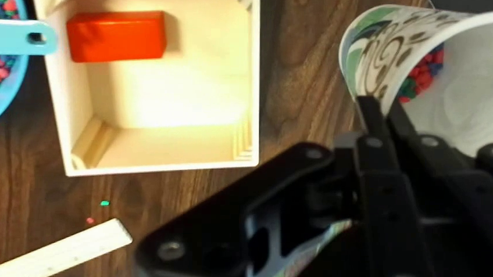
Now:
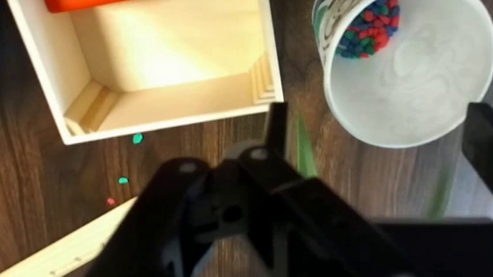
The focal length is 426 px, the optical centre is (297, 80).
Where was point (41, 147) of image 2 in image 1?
[36, 166]
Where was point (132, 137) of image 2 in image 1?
hidden
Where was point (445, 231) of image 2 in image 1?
on the gripper
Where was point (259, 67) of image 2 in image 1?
[241, 123]
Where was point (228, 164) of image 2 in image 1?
on the gripper
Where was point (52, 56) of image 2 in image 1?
[69, 100]
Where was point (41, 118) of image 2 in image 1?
[42, 141]
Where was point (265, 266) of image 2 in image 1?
on the gripper
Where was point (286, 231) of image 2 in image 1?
on the gripper
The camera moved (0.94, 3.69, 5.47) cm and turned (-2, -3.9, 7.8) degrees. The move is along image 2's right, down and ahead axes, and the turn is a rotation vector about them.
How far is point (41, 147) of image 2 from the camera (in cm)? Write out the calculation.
Same point in image 1: (36, 166)
Lens distortion: small
With the camera's turn undone = (36, 166) rotated by (2, 3.9, -7.8) degrees = (88, 179)
Shift in x = 88 - 41 = 47 px
Pixels from centre = 88 - 297 = -209 px
Depth = (focal length * move right - pixels from centre * move ahead) / shift = (426 * 0.94 - (-209) * 5.47) / 47 = (400.44 - (-1143.23)) / 47 = 1543.67 / 47 = 32.8 cm
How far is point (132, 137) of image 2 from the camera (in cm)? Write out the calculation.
Same point in image 1: hidden, so can't triangulate
Depth ~ 32.9 cm
